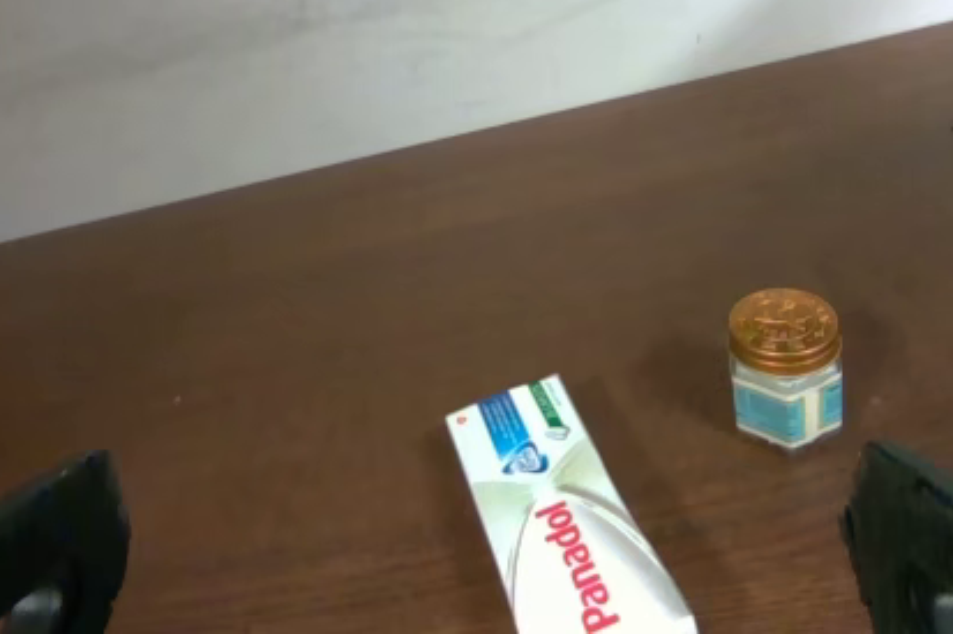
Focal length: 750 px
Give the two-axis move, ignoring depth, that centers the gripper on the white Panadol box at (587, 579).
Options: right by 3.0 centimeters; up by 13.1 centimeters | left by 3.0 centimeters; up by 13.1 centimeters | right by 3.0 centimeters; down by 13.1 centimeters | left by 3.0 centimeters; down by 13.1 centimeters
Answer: right by 3.0 centimeters; down by 13.1 centimeters
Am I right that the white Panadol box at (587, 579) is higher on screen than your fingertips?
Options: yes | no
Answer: no
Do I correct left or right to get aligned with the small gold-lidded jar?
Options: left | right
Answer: right
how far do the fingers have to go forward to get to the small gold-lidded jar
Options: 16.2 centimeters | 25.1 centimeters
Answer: 16.2 centimeters
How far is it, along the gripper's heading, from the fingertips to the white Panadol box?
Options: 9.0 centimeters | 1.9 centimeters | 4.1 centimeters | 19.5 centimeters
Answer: 9.0 centimeters
